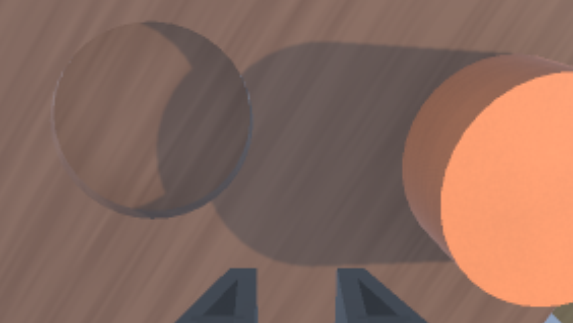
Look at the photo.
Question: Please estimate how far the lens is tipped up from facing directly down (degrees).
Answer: 17 degrees

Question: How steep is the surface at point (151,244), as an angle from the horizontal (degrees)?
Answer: 0 degrees

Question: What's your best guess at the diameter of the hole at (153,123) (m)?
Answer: 0.038 meters

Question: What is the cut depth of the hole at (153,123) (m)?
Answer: 0.005 meters

